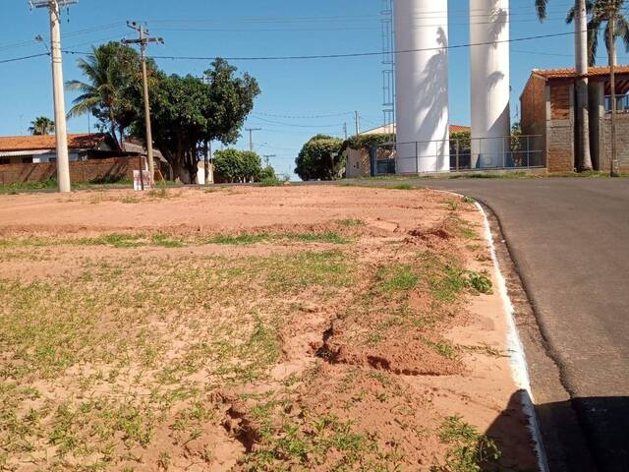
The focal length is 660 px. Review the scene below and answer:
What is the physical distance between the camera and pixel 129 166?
143ft

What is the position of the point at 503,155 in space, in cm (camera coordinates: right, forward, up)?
(1149, 3978, 486)

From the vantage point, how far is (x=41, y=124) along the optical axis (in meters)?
72.8

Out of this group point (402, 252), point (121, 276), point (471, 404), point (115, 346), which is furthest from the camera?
point (402, 252)

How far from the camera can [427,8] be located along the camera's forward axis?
39.3m

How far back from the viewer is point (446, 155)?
4034cm

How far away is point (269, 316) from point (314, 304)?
0.63m

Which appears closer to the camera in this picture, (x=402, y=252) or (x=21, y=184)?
(x=402, y=252)

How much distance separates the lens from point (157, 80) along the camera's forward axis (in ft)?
148

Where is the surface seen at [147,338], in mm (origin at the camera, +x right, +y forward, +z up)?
(-1435, 5641, -884)

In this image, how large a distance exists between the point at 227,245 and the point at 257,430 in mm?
6818

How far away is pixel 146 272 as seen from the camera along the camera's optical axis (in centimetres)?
810

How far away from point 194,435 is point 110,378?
112 cm

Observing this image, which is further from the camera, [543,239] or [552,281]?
[543,239]

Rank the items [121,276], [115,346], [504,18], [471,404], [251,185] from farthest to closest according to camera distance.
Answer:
[504,18] → [251,185] → [121,276] → [115,346] → [471,404]

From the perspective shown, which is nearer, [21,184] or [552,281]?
[552,281]

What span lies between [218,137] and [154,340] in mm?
43045

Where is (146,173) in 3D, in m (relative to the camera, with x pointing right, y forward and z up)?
(-6.91, 27.00, 2.57)

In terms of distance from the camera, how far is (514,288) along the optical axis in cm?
809

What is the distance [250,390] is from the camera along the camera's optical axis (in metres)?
4.60

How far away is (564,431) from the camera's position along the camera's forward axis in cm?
427

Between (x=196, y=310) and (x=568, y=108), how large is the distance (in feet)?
117

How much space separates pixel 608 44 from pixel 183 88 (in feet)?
87.4
